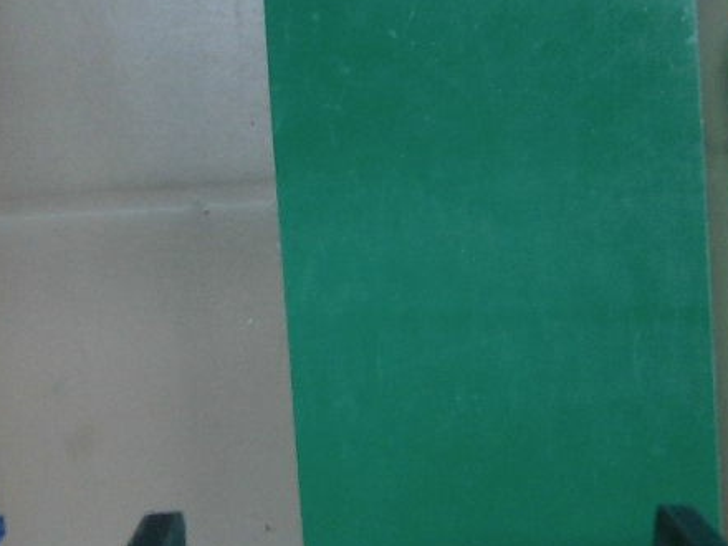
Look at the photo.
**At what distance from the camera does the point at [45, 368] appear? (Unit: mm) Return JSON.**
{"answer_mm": 342}

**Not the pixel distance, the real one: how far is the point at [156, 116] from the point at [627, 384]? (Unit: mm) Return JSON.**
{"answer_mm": 222}

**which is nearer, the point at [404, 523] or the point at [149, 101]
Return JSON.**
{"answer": "point at [404, 523]"}

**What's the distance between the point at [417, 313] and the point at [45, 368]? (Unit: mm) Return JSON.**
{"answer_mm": 198}

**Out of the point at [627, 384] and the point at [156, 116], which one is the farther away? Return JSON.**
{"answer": "point at [156, 116]"}

